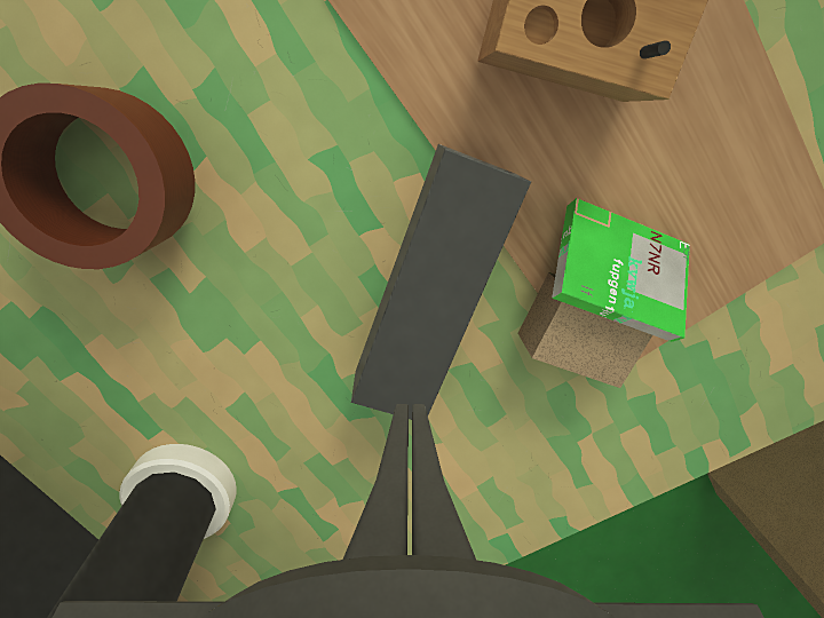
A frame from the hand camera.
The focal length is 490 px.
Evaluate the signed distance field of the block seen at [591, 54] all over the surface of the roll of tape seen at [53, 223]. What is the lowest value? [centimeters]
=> 19.9
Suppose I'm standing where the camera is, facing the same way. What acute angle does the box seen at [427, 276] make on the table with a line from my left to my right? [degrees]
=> 70
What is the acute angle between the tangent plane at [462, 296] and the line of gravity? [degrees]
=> 90
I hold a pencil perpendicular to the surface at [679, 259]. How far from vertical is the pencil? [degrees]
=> 41
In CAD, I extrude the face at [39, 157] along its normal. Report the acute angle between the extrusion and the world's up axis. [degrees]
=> 90
